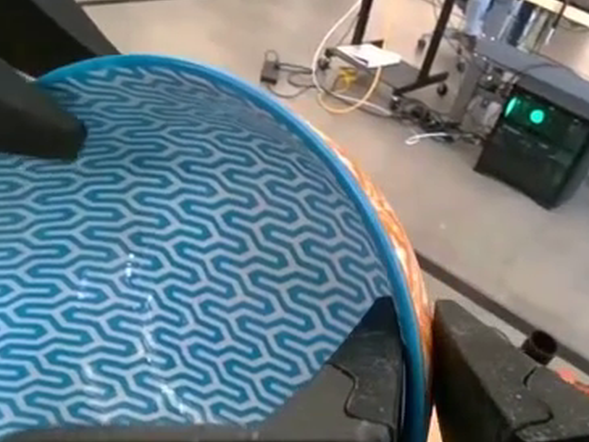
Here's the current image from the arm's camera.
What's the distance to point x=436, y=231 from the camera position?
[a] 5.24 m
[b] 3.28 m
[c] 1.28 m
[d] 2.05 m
d
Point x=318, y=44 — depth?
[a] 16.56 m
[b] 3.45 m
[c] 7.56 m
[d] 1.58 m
b
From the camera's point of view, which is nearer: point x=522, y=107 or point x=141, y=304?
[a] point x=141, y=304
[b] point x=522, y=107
a
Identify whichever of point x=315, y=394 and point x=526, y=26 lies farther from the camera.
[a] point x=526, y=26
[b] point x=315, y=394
a
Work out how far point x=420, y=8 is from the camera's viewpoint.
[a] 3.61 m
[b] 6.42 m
a
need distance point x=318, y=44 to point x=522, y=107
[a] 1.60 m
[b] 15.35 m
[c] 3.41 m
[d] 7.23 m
a
